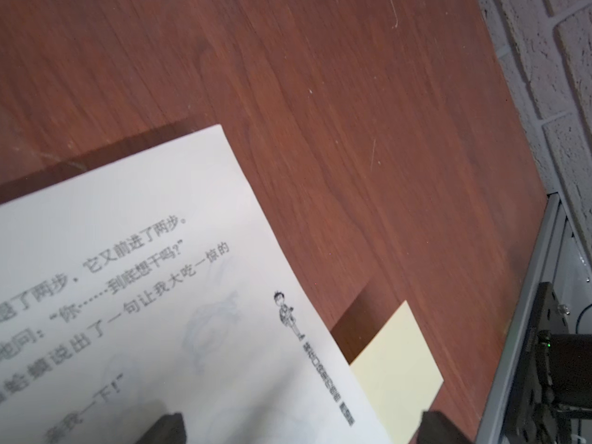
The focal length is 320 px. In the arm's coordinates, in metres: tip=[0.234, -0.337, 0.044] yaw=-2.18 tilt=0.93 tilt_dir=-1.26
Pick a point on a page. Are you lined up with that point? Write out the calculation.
Page: at (106, 304)
Spot straight below the gripper: (250, 396)
Gap right in the picture ≈ -0.051 m
Gap up in the picture ≈ 0.031 m
Picture right, in the arm's axes = (cos(yaw), sin(yaw)) = (cos(-2.18), sin(-2.18)) = (-0.572, -0.820)
Picture up, in the arm's axes = (-sin(yaw), cos(yaw)) = (0.820, -0.572)
Move = gap right * picture right + gap up * picture up = -0.051 * (-0.572, -0.820) + 0.031 * (0.820, -0.572) = (0.055, 0.024) m
Target = tip + move = (0.234, -0.337) + (0.055, 0.024) = (0.289, -0.313) m
Distance to move = sqrt(0.055^2 + 0.024^2) = 0.060 m
Lined up (within 0.02 m)? 0.060 >= 0.02, so no
